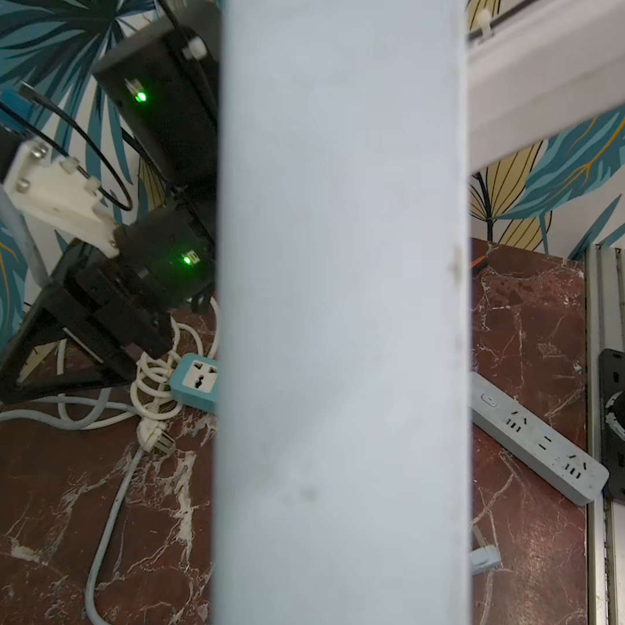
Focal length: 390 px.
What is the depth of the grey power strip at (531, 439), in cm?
44.3
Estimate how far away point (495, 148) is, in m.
0.215
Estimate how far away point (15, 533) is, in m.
0.417
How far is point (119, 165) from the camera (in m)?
0.634
